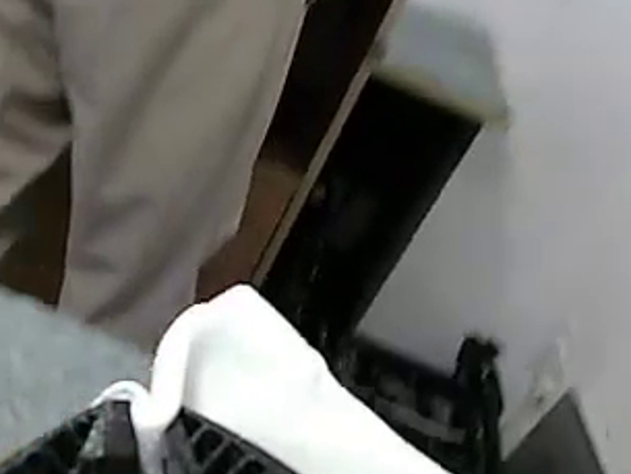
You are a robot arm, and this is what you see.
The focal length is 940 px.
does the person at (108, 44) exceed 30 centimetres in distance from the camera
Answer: Yes
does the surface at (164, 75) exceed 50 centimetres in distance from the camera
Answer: Yes
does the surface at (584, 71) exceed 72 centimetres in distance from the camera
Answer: Yes
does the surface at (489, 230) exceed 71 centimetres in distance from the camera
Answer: Yes
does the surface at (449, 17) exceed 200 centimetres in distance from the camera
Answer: No
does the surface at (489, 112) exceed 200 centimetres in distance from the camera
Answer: No
